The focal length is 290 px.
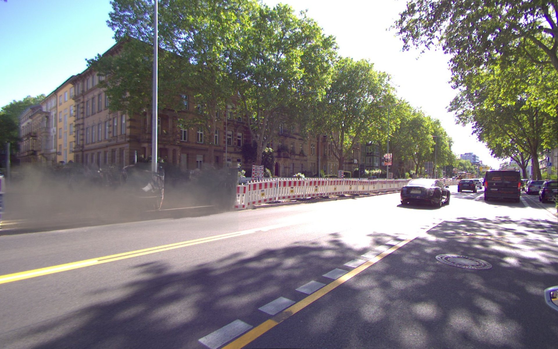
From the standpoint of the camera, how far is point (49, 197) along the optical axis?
18.1 metres

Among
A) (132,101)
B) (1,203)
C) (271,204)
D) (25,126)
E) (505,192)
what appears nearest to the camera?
(271,204)

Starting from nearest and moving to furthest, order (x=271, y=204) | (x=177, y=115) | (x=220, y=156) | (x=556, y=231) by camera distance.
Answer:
(x=556, y=231) < (x=271, y=204) < (x=177, y=115) < (x=220, y=156)

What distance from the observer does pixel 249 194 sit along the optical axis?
1155 cm

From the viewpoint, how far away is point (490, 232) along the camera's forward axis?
7702mm

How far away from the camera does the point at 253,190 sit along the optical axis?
38.4ft

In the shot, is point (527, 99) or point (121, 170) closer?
point (527, 99)

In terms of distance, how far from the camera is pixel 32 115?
65662 millimetres

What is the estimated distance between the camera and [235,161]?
43.3 meters

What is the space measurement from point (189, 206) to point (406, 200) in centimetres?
1118

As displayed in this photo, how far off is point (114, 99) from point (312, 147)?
44.1 metres

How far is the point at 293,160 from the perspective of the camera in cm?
5549

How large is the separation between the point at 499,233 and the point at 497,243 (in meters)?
1.54

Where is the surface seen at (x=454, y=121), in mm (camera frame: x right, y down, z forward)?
(26049, -7986, 42915)

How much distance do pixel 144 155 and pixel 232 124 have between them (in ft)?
51.7

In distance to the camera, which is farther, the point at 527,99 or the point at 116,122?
the point at 116,122

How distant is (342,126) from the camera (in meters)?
50.9

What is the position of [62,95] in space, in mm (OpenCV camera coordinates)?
(-36715, -13054, 48044)

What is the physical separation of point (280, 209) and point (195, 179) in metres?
19.0

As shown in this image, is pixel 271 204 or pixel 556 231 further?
pixel 271 204

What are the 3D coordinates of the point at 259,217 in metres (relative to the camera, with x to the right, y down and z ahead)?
(-0.67, 1.22, 8.78)

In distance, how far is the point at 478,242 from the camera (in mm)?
6466

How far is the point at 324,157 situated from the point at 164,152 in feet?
121
